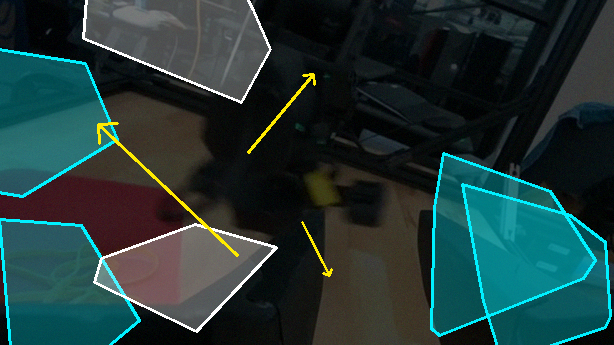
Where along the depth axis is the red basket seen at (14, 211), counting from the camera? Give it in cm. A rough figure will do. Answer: around 29 centimeters
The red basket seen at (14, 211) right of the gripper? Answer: no
